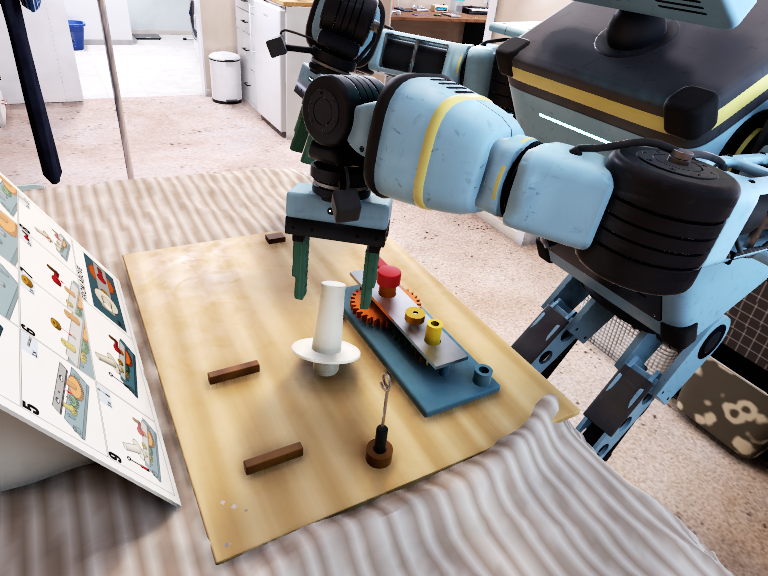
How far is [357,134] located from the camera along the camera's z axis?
1.715ft

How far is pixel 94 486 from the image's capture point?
514 mm

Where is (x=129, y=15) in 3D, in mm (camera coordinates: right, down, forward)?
(-3117, -3338, 6677)

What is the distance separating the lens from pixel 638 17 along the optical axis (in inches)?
26.45

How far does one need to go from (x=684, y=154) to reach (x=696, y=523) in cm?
151.8

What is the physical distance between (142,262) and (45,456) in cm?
39.8

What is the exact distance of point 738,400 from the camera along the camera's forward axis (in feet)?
5.52

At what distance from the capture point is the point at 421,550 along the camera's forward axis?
1.633 ft

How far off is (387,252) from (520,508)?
19.91 inches

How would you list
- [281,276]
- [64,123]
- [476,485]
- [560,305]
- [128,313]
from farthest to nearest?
1. [64,123]
2. [560,305]
3. [281,276]
4. [128,313]
5. [476,485]

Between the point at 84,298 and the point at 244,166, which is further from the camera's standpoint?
the point at 244,166

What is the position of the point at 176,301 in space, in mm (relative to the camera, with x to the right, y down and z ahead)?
(-293, 19, 770)

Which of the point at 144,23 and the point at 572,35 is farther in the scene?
the point at 144,23

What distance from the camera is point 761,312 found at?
5.206 feet

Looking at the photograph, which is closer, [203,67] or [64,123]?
[64,123]

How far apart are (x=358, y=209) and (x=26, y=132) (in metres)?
4.02

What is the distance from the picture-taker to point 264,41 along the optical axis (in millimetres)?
3891

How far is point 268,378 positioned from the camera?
2.155ft

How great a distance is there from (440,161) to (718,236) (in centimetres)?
21.9

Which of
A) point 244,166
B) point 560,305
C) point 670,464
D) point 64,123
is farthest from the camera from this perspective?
point 64,123

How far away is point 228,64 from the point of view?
14.516 ft

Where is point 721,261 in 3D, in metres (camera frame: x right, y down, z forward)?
(0.284, -0.022, 0.458)

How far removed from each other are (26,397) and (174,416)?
0.20m
